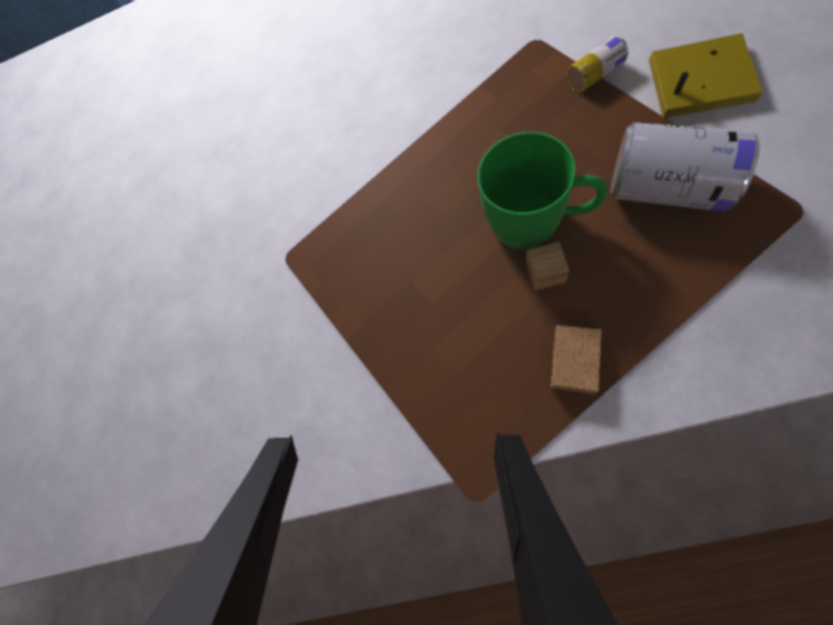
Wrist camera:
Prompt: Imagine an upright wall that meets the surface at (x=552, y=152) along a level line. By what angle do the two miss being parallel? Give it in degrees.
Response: 1°.

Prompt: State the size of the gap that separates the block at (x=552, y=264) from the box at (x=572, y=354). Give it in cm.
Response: 4.8 centimeters.

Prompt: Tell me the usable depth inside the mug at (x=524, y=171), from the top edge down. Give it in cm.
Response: 8.9 centimeters.

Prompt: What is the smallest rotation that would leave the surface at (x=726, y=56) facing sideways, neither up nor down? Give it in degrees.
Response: 90°.

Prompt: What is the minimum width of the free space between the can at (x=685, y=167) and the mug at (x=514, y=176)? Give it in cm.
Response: 1.7 centimeters.

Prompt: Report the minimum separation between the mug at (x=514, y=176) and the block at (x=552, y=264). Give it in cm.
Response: 1.0 centimeters.

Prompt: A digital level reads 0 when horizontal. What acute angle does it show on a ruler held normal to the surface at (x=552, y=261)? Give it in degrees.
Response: 90°.

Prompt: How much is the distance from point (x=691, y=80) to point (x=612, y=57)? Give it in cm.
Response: 9.0 centimeters.

